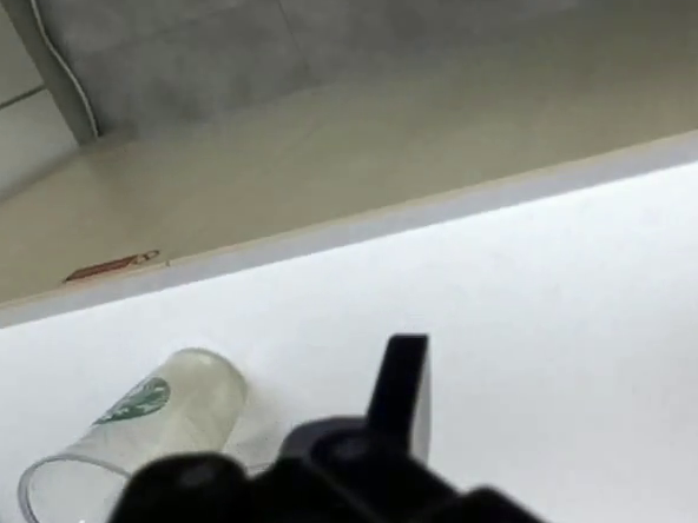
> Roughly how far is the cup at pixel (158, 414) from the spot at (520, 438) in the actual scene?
Roughly 0.237 m.
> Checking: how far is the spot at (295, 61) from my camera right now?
The camera is 1.555 m from the spot at (295, 61).
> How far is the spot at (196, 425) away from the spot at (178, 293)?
The distance is about 0.093 m.
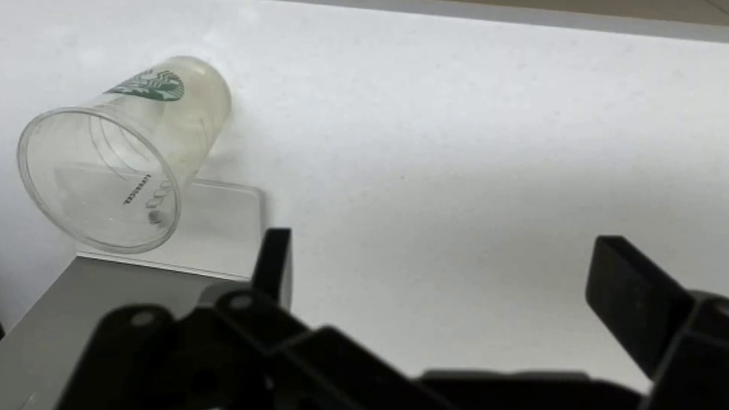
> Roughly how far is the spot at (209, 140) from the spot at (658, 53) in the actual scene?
Roughly 0.303 m.
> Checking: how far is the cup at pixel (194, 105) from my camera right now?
The camera is 0.359 m from the cup at pixel (194, 105).
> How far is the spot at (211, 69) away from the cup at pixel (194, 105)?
The distance is about 0.059 m.
